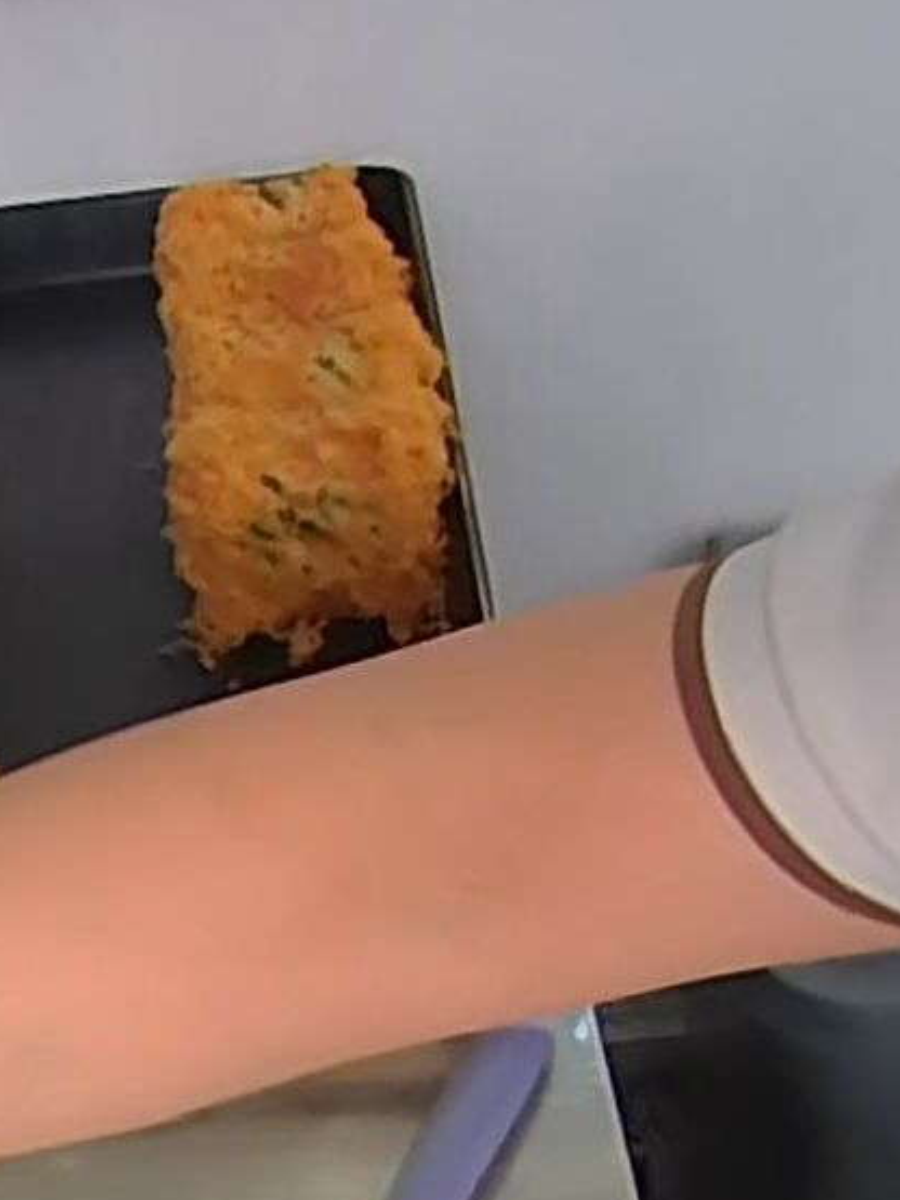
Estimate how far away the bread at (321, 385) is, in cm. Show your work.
Opposite edges: (281, 177), (306, 665)
Actual span ~ 22.6 cm
Apparent span = sqrt((306 - 281)**2 + (665 - 177)**2) = 489 px
Focal length ~ 1620 px
Distance = focal length * actual span / apparent span = 1620 * 22.6 / 489 = 74.9 cm
